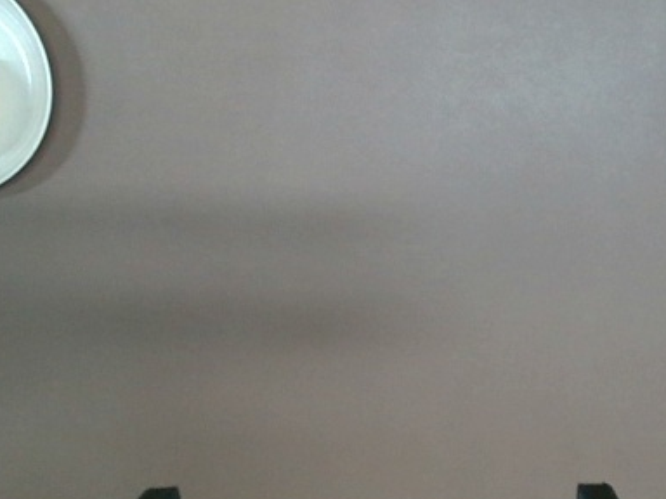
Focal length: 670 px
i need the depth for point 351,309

About 24.3 inches.

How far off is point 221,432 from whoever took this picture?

About 25.7 inches from the camera.

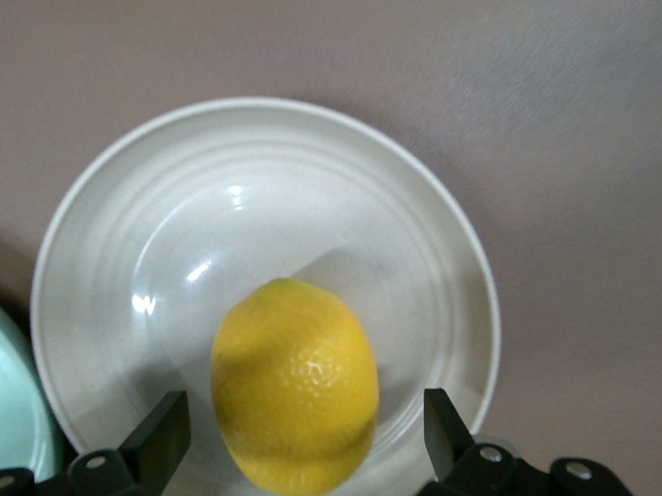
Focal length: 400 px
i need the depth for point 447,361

About 6.9 inches.

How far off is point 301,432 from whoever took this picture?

About 5.0 inches from the camera.

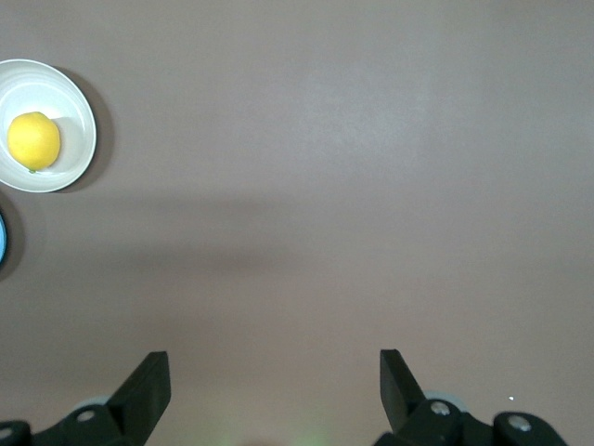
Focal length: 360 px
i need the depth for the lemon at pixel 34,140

About 20.0 inches.

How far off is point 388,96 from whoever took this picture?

About 22.3 inches from the camera.

